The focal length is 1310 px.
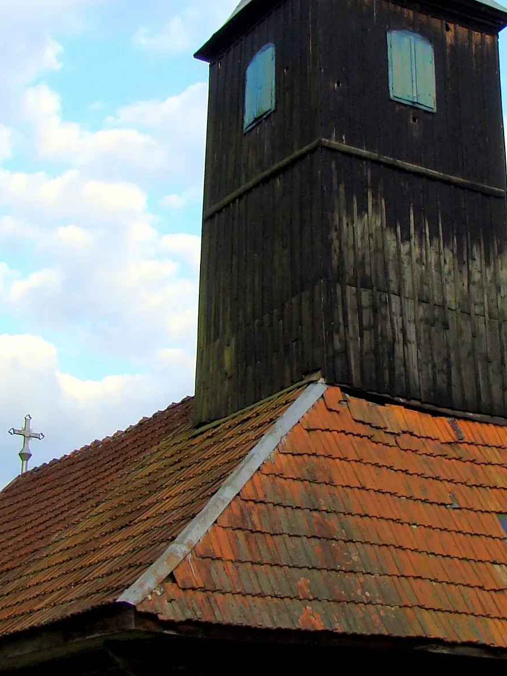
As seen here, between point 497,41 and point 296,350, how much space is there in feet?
15.7

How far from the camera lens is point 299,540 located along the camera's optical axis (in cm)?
1007

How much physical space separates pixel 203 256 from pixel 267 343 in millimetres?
2104

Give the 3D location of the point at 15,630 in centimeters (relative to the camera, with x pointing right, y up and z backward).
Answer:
(-184, -226, -1022)

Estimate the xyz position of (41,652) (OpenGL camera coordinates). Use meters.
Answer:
(-1.61, -2.40, -10.07)

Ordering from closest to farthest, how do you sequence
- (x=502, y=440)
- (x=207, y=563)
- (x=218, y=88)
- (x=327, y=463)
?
(x=207, y=563), (x=327, y=463), (x=502, y=440), (x=218, y=88)

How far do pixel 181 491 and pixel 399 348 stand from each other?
2.93 metres

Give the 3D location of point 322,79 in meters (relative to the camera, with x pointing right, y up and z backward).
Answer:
(0.71, 2.65, -13.35)

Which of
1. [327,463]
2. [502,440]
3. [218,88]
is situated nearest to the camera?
[327,463]

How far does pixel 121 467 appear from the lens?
49.1 ft

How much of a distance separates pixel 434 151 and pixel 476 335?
204cm

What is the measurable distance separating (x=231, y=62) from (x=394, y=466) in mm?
5938

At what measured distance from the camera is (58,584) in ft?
35.7

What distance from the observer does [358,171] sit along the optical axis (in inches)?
521

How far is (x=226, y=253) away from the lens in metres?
14.4

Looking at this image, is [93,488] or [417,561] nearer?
[417,561]

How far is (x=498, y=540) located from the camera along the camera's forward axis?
1135 centimetres

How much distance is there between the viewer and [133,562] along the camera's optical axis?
956cm

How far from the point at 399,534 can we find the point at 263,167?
16.3 ft

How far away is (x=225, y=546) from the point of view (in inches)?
377

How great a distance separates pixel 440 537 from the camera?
35.9ft

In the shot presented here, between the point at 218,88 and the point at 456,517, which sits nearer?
the point at 456,517

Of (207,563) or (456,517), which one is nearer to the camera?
(207,563)
